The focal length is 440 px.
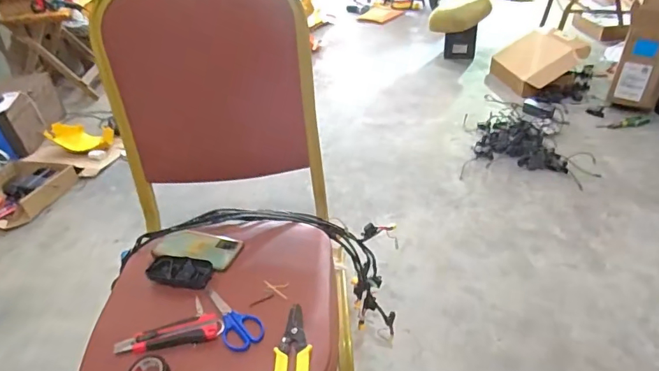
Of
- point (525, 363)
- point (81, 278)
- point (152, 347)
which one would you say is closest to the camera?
point (152, 347)

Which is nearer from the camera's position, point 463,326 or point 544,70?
point 463,326

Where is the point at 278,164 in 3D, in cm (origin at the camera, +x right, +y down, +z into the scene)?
(-14.4, -5.9, 125.2)

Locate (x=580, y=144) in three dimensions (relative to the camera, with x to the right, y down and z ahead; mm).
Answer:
(964, -158, 1694)

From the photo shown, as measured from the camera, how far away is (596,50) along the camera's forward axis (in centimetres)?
223.6

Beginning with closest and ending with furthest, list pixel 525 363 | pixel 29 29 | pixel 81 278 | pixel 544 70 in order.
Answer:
pixel 525 363
pixel 81 278
pixel 544 70
pixel 29 29

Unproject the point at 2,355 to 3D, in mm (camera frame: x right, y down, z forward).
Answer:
(-888, 461, 1198)

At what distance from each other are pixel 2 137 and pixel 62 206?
51.7 cm

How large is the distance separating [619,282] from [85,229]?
1704 millimetres

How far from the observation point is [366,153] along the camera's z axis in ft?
5.915

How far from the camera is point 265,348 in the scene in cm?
63.3

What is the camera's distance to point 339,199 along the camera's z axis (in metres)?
1.540

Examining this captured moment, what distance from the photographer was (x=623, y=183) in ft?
4.911

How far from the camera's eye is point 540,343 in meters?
1.089

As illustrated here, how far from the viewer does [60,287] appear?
4.559 feet

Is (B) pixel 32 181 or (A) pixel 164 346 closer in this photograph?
(A) pixel 164 346

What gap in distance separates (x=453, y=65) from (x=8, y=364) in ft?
7.261

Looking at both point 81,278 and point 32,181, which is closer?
point 81,278

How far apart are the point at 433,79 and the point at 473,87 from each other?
0.761ft

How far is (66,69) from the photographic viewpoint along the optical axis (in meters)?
2.408

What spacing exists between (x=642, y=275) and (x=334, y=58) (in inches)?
73.75

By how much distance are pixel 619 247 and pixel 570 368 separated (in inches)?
17.93

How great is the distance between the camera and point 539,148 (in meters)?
1.611
